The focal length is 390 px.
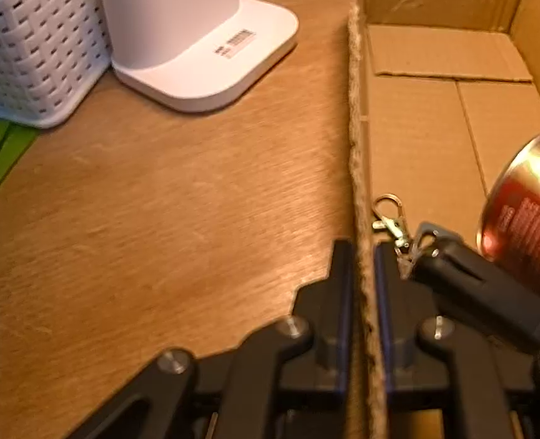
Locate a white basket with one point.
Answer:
(19, 17)

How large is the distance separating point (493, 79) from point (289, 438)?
21.6 centimetres

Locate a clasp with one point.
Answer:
(397, 232)

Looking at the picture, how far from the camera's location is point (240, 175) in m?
0.176

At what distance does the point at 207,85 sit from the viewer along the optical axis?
191mm

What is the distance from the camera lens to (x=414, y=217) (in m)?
0.154

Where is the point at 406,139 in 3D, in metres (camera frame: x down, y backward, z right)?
(-0.038, -0.175, 0.066)

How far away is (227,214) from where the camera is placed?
16.6cm

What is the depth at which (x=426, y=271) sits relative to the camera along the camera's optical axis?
10.4 centimetres

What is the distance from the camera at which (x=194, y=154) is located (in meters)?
0.184

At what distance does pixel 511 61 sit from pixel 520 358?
8.17 inches

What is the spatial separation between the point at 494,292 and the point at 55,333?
6.54 inches

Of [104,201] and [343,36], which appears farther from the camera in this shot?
[343,36]

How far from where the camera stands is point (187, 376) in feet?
0.243

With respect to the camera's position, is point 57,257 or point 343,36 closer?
point 57,257

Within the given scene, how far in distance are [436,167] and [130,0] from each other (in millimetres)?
176

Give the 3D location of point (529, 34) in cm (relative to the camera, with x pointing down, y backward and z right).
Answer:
(-11.6, -18.2, 16.2)

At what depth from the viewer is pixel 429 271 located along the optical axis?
0.104 meters

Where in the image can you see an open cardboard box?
(359, 104)

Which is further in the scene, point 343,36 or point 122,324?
point 343,36
